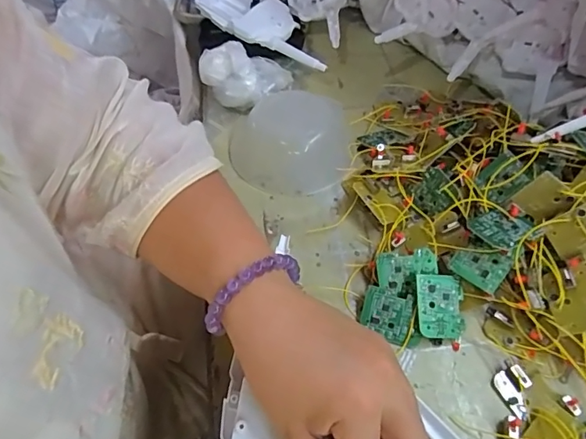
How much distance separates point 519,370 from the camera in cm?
30.0

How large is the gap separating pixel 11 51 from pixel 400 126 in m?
0.325

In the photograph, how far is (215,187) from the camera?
308 mm

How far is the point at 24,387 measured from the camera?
0.230m

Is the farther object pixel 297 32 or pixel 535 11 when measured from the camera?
pixel 297 32

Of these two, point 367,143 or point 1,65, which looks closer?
point 1,65

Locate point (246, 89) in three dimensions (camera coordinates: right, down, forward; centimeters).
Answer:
(-4.3, -11.8, 42.3)

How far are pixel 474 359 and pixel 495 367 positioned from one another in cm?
1.3

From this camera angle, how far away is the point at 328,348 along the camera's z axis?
0.229 meters

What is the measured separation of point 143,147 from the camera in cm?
30.3

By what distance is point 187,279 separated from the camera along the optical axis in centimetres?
28.9

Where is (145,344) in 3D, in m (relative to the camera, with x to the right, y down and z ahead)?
(-0.128, 0.109, 0.403)

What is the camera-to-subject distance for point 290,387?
223 mm

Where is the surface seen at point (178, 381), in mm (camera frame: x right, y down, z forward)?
(-107, 150, 431)

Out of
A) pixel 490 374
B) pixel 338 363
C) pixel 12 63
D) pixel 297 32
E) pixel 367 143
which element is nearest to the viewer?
pixel 338 363

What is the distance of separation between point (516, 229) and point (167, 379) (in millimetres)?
318

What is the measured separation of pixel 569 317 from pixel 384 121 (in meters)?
0.231

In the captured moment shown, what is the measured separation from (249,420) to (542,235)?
22.9 centimetres

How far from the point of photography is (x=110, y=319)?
31.0 cm

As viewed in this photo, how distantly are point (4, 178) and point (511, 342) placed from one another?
328mm

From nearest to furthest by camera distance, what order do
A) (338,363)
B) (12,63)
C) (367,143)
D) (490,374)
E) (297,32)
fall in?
(338,363), (12,63), (490,374), (367,143), (297,32)

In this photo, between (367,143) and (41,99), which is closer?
(41,99)

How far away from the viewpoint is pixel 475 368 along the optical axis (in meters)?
0.311
